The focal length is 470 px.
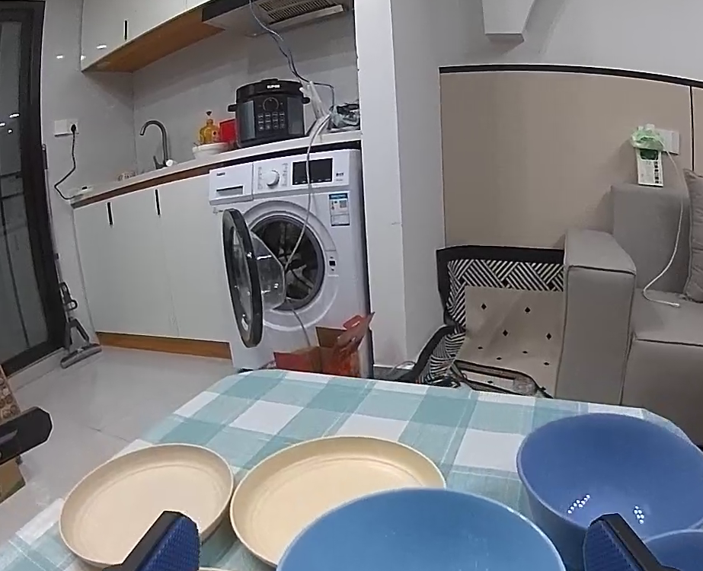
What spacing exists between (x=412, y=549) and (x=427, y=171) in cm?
159.1

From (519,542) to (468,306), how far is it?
5.834 feet

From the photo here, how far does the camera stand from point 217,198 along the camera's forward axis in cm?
170.8

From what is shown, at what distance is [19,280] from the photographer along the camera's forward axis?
2061mm

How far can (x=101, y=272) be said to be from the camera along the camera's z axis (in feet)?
7.627

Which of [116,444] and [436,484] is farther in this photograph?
[116,444]

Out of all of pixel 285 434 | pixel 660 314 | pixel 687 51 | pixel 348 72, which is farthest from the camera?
pixel 348 72

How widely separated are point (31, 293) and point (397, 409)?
2391mm

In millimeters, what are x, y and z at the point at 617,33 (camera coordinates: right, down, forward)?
(1009, -1095, 1474)

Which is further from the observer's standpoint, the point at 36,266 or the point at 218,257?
the point at 36,266

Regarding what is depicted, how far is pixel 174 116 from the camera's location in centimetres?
251.6

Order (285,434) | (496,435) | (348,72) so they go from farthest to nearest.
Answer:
(348,72), (285,434), (496,435)

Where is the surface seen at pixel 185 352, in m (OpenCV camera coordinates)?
(-0.812, 0.296, 2.164)

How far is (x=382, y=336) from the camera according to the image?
1617 mm

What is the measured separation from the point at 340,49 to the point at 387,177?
3.191ft

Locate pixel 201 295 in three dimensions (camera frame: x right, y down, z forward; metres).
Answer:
(-0.666, 0.023, 2.012)

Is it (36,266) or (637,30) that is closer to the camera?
(637,30)

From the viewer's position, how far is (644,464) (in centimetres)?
32.8

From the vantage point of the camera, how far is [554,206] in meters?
1.738

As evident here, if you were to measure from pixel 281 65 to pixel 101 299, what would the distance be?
156.8cm

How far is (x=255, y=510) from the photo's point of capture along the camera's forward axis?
0.392 m

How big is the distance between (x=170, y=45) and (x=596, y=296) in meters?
2.501

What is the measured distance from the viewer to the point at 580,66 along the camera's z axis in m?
1.562
